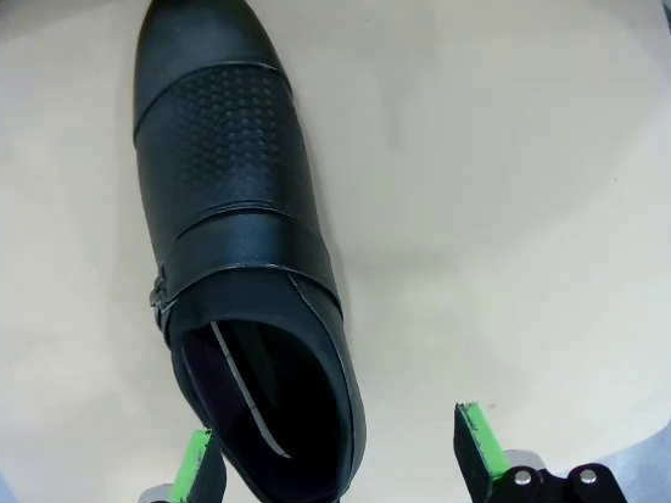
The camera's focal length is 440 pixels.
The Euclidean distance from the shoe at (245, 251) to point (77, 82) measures 17.6 cm.
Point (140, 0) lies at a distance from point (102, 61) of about 4.2 cm.
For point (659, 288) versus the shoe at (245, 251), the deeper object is point (659, 288).
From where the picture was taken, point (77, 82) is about 22.2 cm away.
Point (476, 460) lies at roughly 10.6 cm from the camera.
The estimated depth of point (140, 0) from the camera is 21.4 cm.
